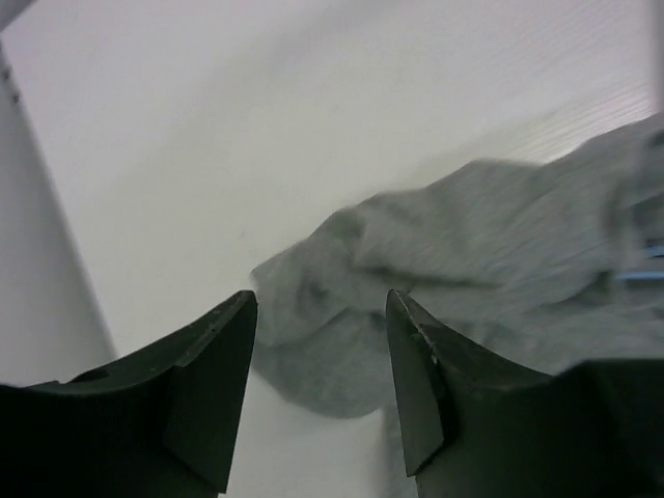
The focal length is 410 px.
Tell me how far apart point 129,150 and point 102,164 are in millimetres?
37

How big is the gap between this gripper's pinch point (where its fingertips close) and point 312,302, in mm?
155

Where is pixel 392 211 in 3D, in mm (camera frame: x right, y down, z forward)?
(39, -27, 275)

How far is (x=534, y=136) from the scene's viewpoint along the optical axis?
0.866 feet

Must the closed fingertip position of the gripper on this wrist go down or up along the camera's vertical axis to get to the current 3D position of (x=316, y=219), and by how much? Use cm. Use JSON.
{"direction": "up", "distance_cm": 4.1}

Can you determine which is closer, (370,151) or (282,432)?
(370,151)

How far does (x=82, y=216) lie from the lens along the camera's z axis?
1.338ft

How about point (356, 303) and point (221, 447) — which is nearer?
point (221, 447)

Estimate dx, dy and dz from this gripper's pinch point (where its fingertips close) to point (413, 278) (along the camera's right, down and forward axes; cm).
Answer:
(5.8, 0.2, 11.6)

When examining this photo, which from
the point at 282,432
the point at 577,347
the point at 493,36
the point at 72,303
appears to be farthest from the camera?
the point at 72,303

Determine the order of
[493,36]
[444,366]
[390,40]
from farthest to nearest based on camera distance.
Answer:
[390,40], [493,36], [444,366]

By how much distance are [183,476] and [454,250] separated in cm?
20.1

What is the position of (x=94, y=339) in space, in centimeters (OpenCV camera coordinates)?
(-28.9, 10.7, 48.2)

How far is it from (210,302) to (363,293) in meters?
0.151

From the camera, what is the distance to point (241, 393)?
5.05 inches

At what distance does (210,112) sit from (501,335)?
290 mm

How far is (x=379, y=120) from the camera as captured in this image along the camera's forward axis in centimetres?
29.9

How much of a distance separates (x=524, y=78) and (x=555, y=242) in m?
0.116

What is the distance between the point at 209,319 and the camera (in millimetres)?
112

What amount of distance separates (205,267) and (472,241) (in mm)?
229

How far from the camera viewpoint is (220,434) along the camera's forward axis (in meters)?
0.105

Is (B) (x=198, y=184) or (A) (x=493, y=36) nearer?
(A) (x=493, y=36)

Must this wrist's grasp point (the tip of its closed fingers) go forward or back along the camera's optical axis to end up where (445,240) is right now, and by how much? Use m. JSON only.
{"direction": "forward", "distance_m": 0.101}

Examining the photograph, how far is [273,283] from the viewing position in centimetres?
32.0

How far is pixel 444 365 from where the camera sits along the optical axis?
0.251 feet

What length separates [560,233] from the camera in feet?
0.730

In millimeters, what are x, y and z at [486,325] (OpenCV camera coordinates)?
(96, 47, 255)
